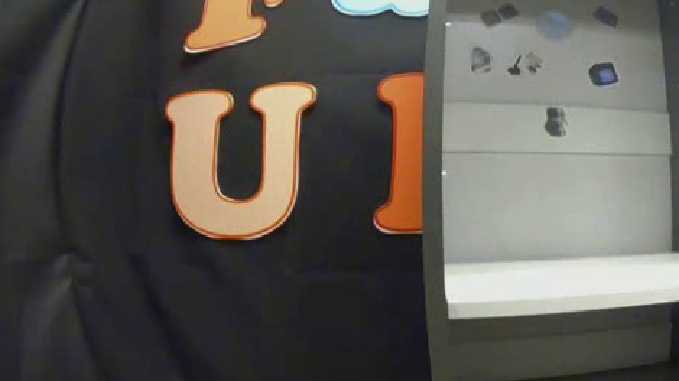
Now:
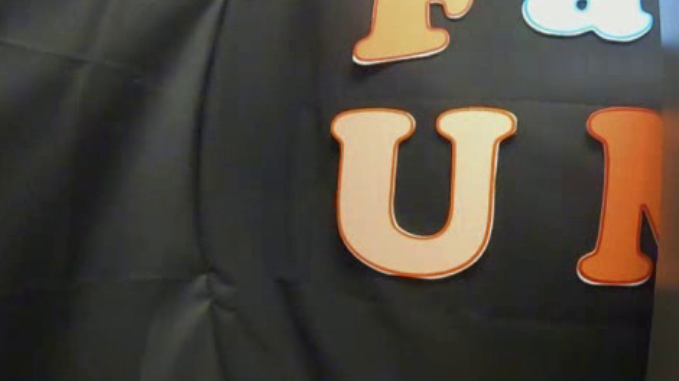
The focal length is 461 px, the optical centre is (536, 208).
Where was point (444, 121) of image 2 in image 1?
[256, 97]
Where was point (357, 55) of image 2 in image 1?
[188, 45]
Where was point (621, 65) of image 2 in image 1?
[412, 37]
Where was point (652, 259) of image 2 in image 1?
[428, 206]
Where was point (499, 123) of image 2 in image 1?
[301, 95]
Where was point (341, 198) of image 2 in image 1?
[174, 173]
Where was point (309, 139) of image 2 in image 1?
[149, 122]
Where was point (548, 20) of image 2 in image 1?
[353, 3]
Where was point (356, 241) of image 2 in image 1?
[187, 210]
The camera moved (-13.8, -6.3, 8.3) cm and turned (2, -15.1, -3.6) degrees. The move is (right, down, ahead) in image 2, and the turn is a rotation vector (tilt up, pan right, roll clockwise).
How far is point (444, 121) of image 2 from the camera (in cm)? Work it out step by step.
Same point in image 1: (256, 97)
Lens distortion: too large to triangulate
Estimated depth ≈ 70.9 cm
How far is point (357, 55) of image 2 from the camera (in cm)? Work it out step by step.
Same point in image 1: (188, 45)
Lens distortion: too large to triangulate
Estimated depth ≈ 74.5 cm
